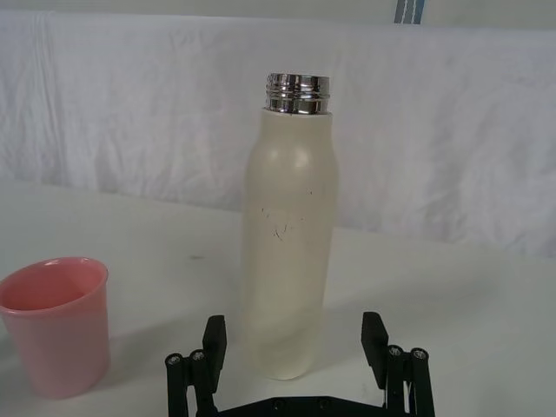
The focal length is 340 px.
the thermos seen at (289,234) depth (from camera) (centimeters) = 22
depth reading for the spot at (439,398) (centimeters) = 27
camera proximity the spot at (451,316) vs the spot at (183,131) = spot at (451,316)
lens-to-spot at (42,286) distance (centimeters) = 26
deeper object, the spot at (68,357) vs the spot at (148,162) = spot at (148,162)
the spot at (338,206) observed depth (centimeters) = 61
3D distance between the thermos seen at (289,234) and the spot at (183,131) (centimeters) = 47
